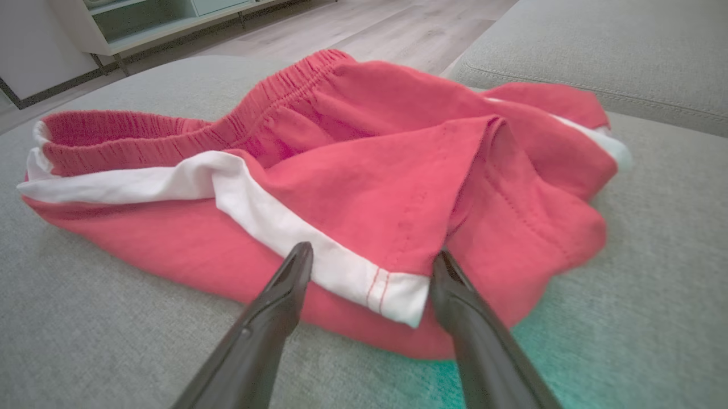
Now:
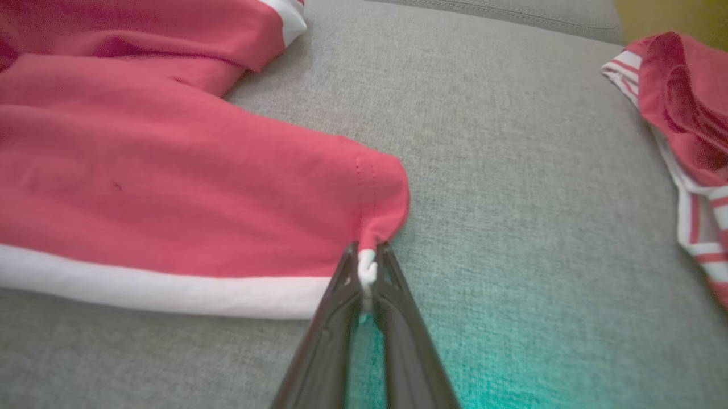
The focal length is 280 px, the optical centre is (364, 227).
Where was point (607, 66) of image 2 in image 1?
out of view
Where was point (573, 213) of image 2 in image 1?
out of view
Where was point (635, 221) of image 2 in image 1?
out of view
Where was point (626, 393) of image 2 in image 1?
out of view
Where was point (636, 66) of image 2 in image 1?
out of view
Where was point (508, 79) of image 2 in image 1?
out of view
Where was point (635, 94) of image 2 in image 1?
out of view
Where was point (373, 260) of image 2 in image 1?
moved
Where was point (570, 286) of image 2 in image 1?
out of view
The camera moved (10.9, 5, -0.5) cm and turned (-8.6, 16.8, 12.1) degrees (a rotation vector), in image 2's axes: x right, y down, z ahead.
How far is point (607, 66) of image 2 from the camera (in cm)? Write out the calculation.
In image 1: out of view, so can't triangulate
Depth ≈ 18.1 cm
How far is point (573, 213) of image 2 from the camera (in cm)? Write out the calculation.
In image 1: out of view, so can't triangulate
Depth ≈ 11.3 cm
